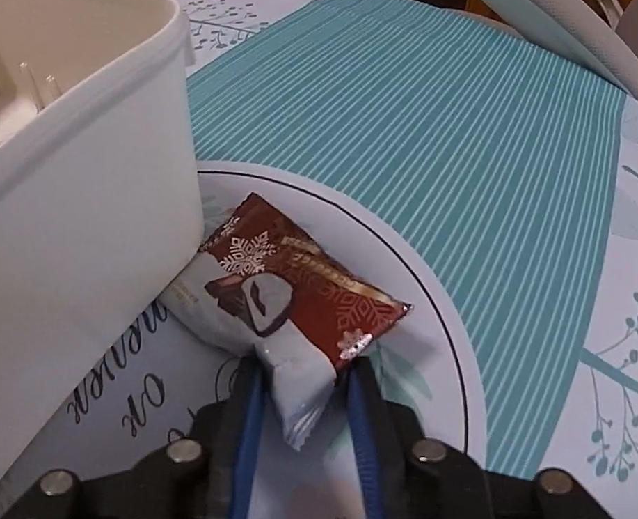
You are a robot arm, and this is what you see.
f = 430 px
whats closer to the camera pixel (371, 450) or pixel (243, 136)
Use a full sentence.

Of pixel (371, 450) and pixel (243, 136), nearest the camera position is pixel (371, 450).

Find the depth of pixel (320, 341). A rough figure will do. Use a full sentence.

In this image, the depth of pixel (320, 341) is roughly 118 millimeters.

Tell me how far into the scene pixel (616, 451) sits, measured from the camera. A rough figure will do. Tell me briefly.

Along the camera's viewing axis, pixel (616, 451) is 117 millimeters out.

